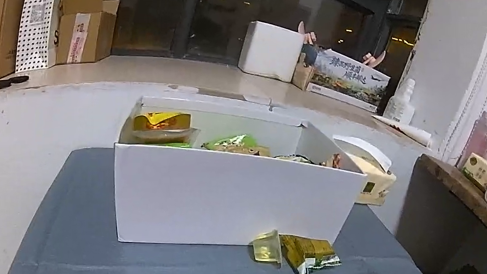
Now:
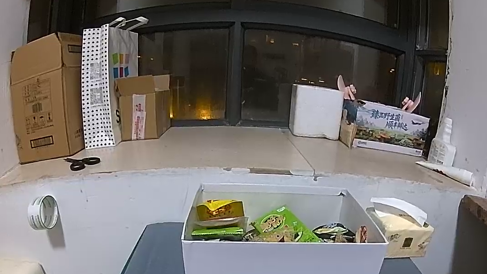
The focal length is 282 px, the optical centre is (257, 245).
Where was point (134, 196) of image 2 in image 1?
[60, 115]
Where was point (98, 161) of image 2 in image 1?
[27, 79]
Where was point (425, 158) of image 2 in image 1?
[380, 114]
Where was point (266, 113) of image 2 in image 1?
[216, 49]
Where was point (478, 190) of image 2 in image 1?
[435, 152]
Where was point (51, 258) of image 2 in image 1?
out of view
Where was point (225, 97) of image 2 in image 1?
[174, 29]
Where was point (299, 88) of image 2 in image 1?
[259, 24]
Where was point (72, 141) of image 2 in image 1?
[2, 62]
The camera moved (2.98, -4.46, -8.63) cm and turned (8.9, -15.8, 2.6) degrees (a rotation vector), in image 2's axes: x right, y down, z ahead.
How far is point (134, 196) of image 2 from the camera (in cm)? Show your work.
In image 1: (60, 115)
Lens distortion: too large to triangulate
Estimated depth ≈ 58.4 cm
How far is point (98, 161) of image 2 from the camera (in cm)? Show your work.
In image 1: (27, 79)
Lens distortion: too large to triangulate
Estimated depth ≈ 60.8 cm
